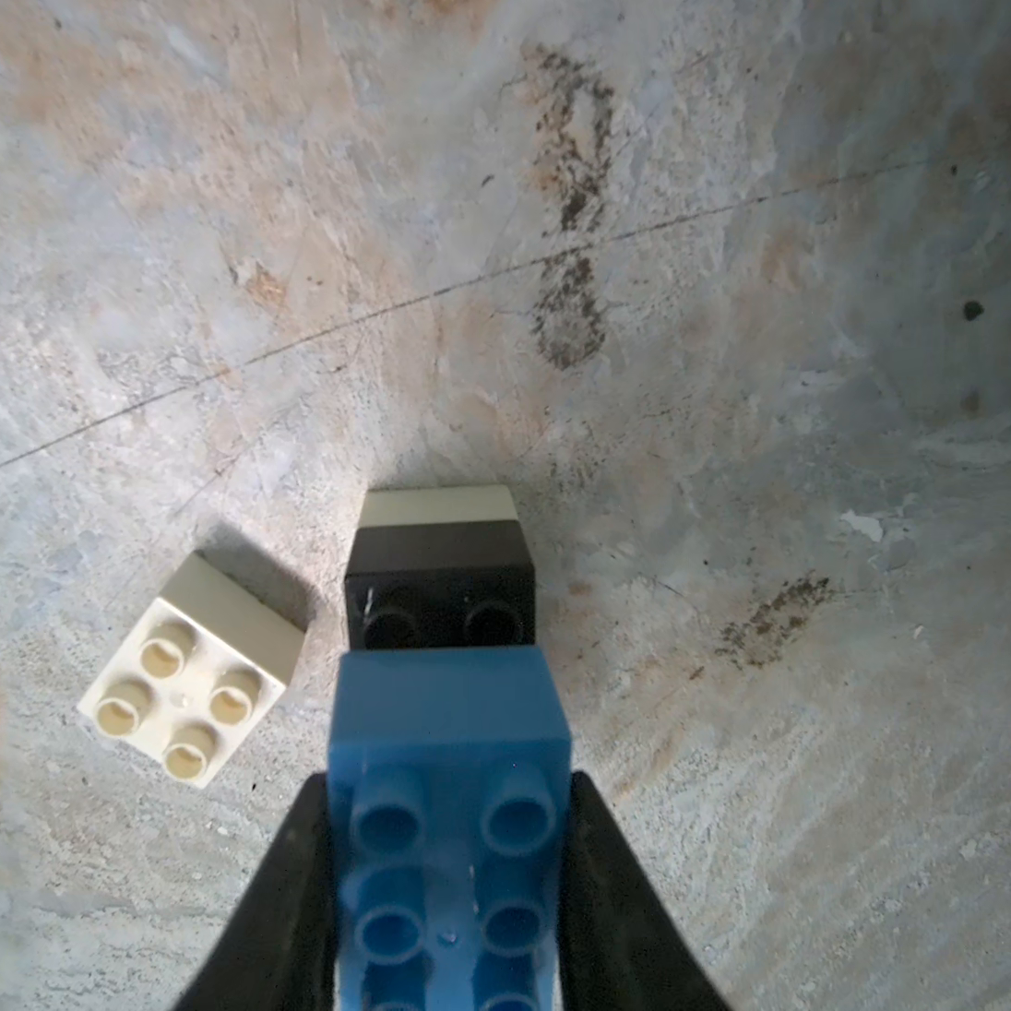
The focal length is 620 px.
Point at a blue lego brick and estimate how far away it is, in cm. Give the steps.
Pixel: (449, 728)
Edges: (331, 828), (563, 828)
Span in pixels = 563 - 331 = 232 px
Real span ≈ 3.0 cm
Depth = focal length · real span / span in pixels = 620 · 3.0 / 232 = 8.0 cm
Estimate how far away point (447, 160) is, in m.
0.121
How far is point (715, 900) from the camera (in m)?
0.173
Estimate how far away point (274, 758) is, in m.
0.156
